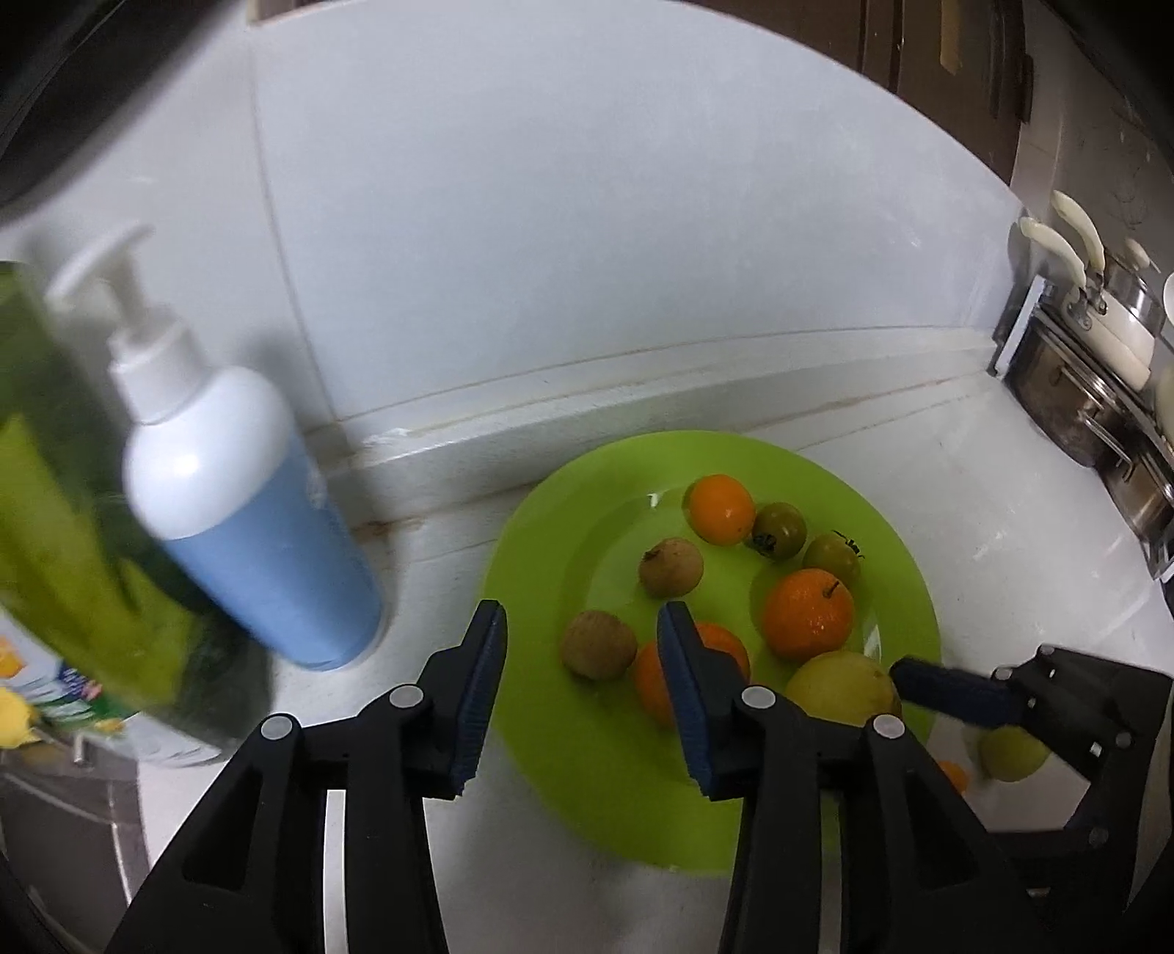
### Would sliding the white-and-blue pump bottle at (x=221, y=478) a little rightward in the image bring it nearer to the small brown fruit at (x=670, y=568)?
yes

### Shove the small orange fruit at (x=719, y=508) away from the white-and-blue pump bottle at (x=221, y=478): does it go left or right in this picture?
right

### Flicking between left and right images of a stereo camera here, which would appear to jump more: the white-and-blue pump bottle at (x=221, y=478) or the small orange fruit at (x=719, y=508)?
the white-and-blue pump bottle

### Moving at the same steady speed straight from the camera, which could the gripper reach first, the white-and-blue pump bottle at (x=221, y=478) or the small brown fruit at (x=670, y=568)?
the white-and-blue pump bottle

